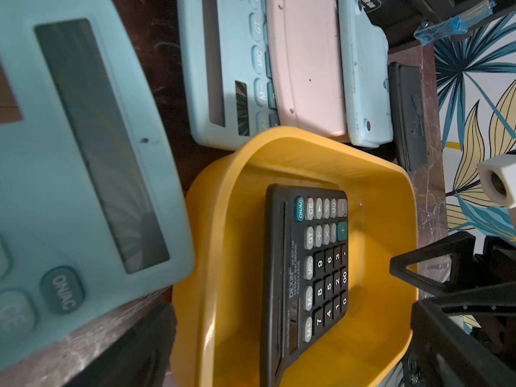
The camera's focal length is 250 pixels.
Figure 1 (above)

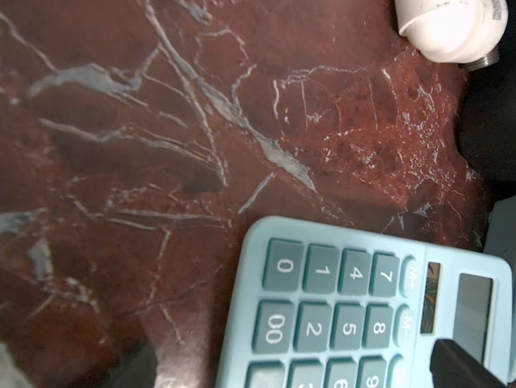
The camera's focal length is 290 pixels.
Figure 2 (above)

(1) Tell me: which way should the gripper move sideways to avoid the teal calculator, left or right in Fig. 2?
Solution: Left
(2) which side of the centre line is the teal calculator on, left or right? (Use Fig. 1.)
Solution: Left
